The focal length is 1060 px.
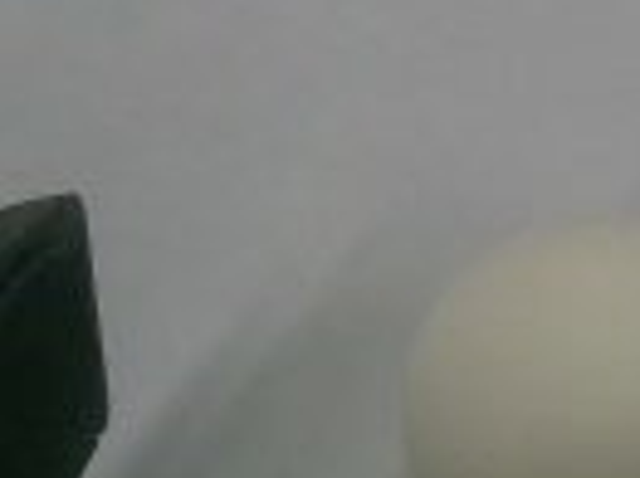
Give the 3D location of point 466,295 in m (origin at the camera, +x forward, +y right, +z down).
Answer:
(0.102, 0.014, 0.005)

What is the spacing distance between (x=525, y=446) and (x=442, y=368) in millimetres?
11

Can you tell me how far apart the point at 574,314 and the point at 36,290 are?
45mm

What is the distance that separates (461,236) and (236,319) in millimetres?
32

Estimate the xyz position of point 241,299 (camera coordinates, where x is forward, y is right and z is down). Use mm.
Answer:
(136, -9, 7)

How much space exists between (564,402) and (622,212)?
62 millimetres

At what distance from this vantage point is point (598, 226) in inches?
4.14

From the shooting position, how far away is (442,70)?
15.8 centimetres

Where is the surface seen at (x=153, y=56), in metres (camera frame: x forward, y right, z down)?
(0.154, -0.023, -0.026)

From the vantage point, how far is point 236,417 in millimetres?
128

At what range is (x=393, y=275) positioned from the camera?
0.457 ft

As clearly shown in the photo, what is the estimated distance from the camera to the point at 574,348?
9.3 cm

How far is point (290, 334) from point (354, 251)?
0.015 m

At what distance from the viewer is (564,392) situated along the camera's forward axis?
0.302 feet

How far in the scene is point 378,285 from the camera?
0.453 feet

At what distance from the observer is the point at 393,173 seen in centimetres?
14.7

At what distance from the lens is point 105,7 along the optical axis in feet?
0.519
